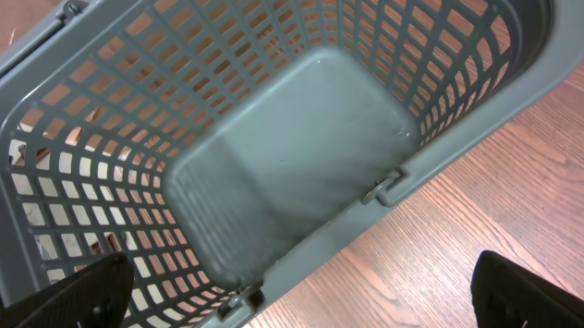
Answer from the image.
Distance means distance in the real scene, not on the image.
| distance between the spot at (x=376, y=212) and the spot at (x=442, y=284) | 11.5 inches |
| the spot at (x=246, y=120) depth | 18.9 inches |
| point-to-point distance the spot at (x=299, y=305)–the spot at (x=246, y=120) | 11.3 inches |
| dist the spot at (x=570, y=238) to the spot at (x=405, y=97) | 10.5 inches |
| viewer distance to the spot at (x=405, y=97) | 16.3 inches |
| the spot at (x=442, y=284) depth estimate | 15.1 inches |
